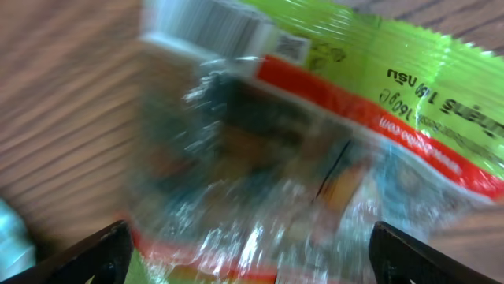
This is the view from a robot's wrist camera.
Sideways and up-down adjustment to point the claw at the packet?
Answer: The offset is 30 mm right and 32 mm up.
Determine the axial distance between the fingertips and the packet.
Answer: Approx. 25 mm.
